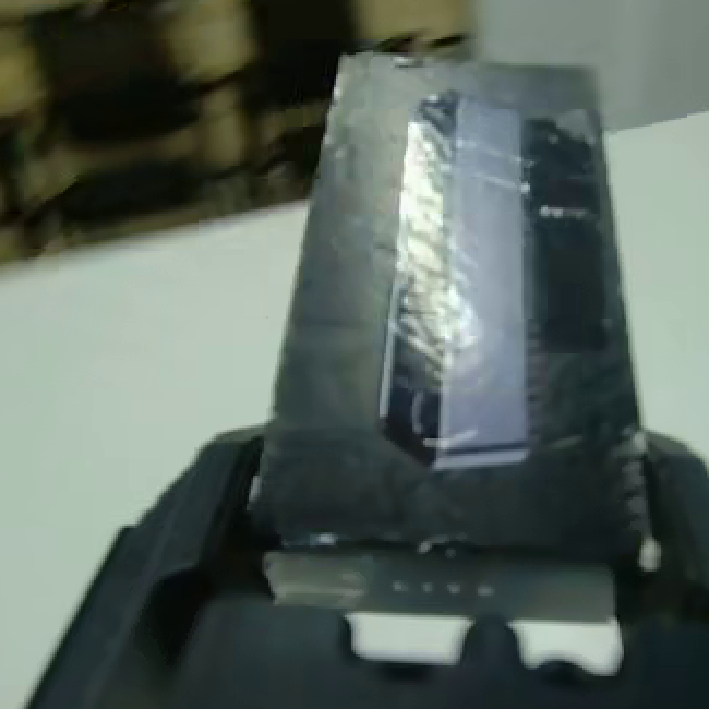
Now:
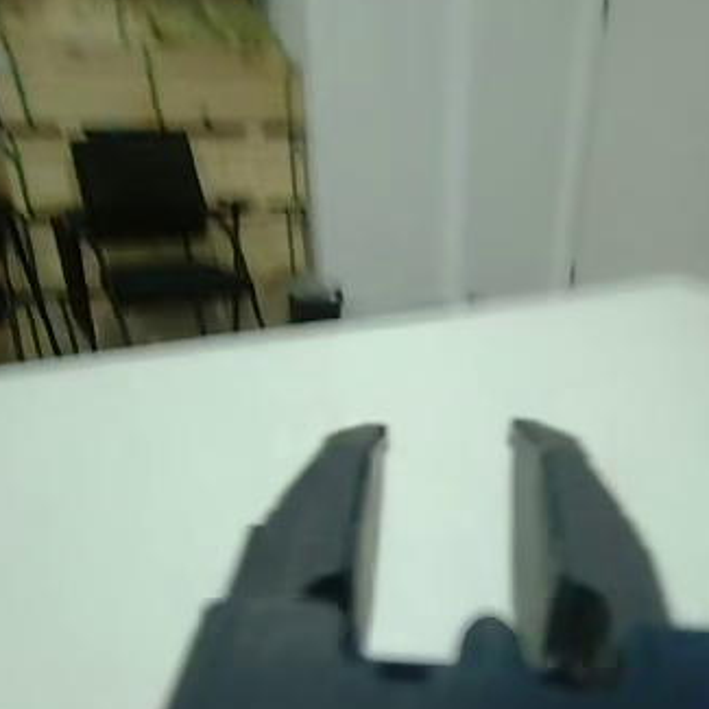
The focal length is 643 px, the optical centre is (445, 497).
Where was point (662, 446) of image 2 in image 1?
out of view
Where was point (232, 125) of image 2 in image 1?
out of view
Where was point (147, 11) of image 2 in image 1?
out of view
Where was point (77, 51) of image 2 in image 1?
out of view
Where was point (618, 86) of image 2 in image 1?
out of view
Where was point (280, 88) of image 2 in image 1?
out of view
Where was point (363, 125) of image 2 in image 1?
out of view
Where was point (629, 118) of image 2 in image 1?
out of view
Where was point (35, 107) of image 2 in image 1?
out of view
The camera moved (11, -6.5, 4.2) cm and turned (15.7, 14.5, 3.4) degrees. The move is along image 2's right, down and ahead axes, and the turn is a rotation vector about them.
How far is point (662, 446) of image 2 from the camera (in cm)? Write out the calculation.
Match in image 1: out of view, so can't triangulate
Depth ≈ 57.0 cm
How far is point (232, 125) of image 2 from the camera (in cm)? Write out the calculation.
Match in image 1: out of view, so can't triangulate
Depth ≈ 211.5 cm
